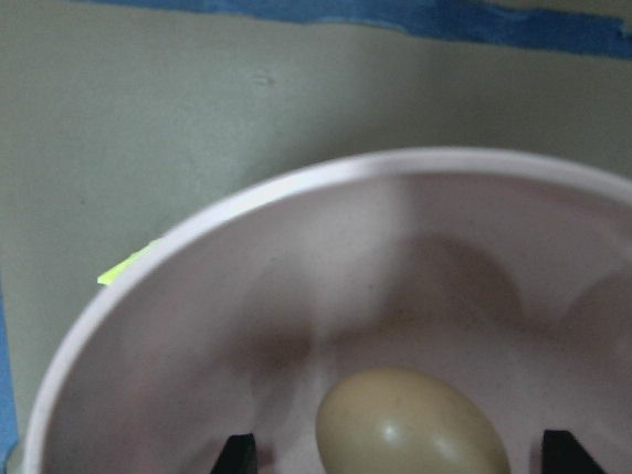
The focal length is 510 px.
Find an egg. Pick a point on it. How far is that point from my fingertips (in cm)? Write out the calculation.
Where the fingertips would meet: pixel (396, 450), depth ≈ 16.0 cm
Egg: pixel (413, 455), depth ≈ 13.0 cm
Ahead = object depth − fingertip depth = 13.0 − 16.0 = -3.0 cm
Right of the fingertips ≈ 0.2 cm
Down from the fingertips ≈ -1.0 cm
Distance = √(ahead² + right² + down²) = √((-3.0)² + 0.2² + (-1.0)²) = 3.2 cm
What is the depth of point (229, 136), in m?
0.14
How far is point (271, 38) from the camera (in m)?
0.14
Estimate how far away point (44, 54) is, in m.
0.14
